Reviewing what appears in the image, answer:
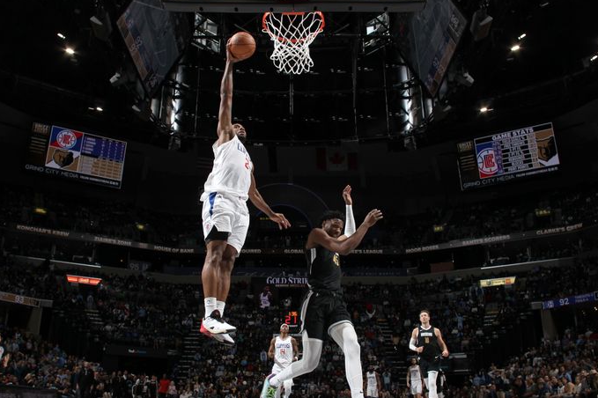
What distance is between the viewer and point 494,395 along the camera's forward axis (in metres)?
18.6

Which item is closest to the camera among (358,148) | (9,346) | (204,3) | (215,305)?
(215,305)

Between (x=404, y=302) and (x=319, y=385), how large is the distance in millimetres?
10904

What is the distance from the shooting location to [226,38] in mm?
23220

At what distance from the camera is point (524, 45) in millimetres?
24343

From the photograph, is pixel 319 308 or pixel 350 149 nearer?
pixel 319 308

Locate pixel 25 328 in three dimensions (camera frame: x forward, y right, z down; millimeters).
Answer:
(27779, -14264, 6766)

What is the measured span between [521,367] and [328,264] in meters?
19.1

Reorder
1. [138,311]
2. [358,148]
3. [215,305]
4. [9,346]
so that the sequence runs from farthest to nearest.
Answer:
1. [358,148]
2. [138,311]
3. [9,346]
4. [215,305]

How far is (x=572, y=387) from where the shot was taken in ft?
52.1

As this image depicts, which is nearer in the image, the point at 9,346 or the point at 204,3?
the point at 204,3

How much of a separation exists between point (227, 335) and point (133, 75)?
16343mm

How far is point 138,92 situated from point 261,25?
6.17 meters

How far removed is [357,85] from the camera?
2837 cm

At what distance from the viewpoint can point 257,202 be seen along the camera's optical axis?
6.48 metres

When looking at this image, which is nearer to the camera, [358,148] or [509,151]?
[509,151]

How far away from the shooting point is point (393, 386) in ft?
75.2

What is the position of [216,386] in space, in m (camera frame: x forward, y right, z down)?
(21.89, -3.39, 7.69)

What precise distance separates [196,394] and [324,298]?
16.7 meters

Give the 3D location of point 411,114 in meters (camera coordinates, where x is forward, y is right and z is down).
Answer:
(27.48, 5.75, -4.29)

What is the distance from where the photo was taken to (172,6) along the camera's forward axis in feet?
25.3

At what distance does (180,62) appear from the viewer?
2527 cm

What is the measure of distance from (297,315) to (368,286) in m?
9.31
